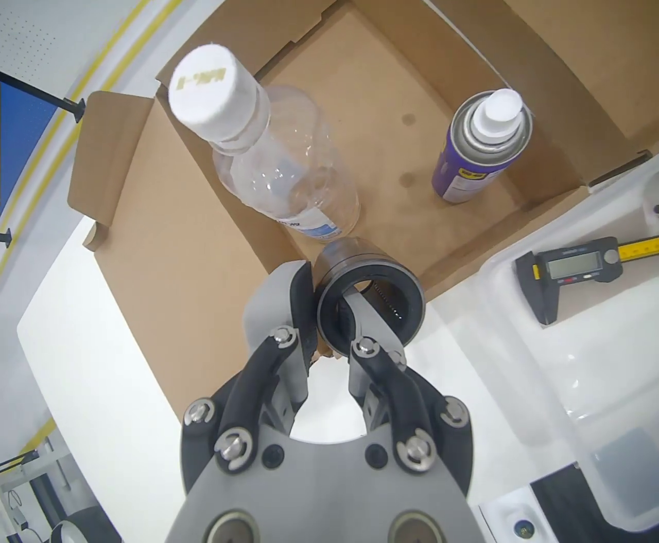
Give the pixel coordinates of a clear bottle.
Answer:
(279, 158)

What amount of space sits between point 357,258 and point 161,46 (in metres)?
2.103

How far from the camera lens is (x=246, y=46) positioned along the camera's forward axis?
234 millimetres

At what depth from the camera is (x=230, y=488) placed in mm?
53

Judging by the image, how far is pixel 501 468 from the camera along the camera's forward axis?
22.3 centimetres

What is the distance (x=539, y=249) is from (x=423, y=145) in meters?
0.138

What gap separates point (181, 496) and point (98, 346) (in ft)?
0.880

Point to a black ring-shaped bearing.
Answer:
(371, 294)

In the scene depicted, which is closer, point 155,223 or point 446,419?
point 446,419

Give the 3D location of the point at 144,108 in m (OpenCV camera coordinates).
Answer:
(-0.186, -0.180, 0.239)

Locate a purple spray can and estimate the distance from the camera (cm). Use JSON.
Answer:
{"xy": [478, 150], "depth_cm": 13.1}

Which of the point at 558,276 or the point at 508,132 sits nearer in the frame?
the point at 508,132

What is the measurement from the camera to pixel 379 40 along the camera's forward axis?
23.1 cm

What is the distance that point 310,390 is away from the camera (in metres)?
0.274

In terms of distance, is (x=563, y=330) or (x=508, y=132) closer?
(x=508, y=132)

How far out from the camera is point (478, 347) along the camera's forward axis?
0.224 metres

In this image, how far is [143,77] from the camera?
1.395 m

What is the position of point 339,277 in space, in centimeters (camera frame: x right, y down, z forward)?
(0.7, -0.2, 12.1)

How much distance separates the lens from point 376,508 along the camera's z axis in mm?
49

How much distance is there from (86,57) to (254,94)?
8.227 ft
